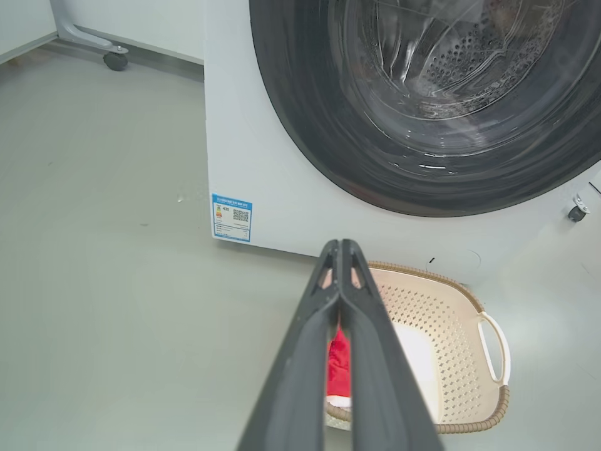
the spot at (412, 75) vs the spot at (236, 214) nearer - The spot at (412, 75)
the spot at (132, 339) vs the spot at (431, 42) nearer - The spot at (431, 42)
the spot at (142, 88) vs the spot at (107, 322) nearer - The spot at (107, 322)
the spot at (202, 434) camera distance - 425 mm
